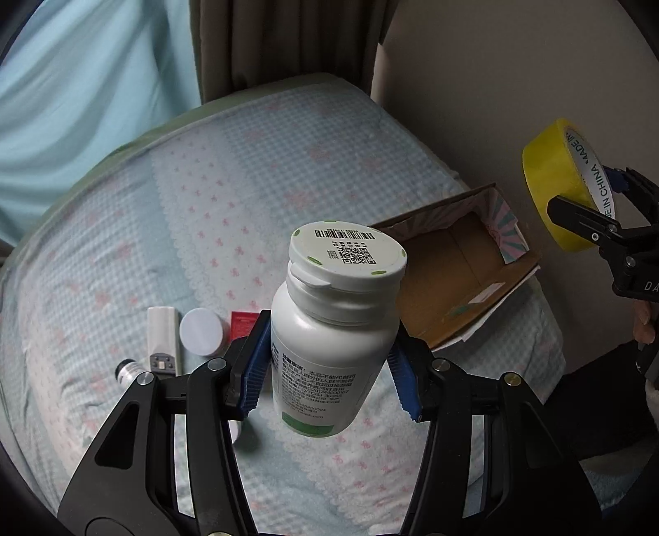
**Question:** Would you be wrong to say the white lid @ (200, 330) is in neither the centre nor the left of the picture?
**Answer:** Yes.

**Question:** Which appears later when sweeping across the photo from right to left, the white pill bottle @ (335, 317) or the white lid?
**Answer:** The white lid.

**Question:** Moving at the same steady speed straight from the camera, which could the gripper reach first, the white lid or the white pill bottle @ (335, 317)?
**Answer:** The white pill bottle.

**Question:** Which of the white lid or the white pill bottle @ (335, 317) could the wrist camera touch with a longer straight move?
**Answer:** The white lid.

